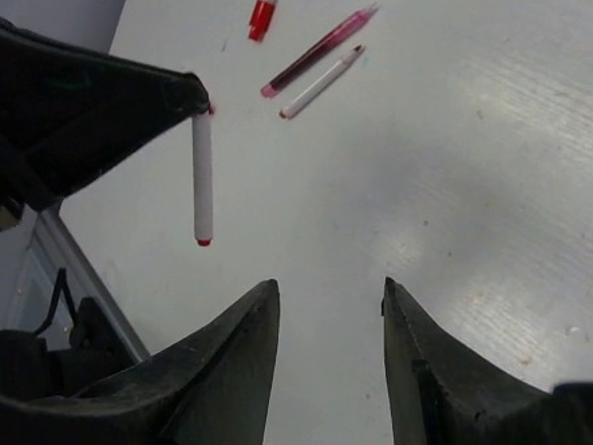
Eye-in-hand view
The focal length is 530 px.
### Where along the depth axis is the white pen at pixel (323, 83), counting from the camera?
40.4 centimeters

### Identify whichever of the surface at (20, 240) and the pink pen at pixel (317, 51) lies farther from the camera.
the surface at (20, 240)

### Is the small red pen cap at pixel (264, 15) less than 100 centimeters from the camera? Yes or no?
yes

### how far away is the surface at (581, 290) from the camera in this shot
26.5 centimeters

### At what distance from the camera does the surface at (107, 397) appear?
7.1 centimeters

### What's the camera's distance to the surface at (86, 18)?
67.0 centimeters

### Need depth of the surface at (85, 157) from the camera.
23.6 centimeters

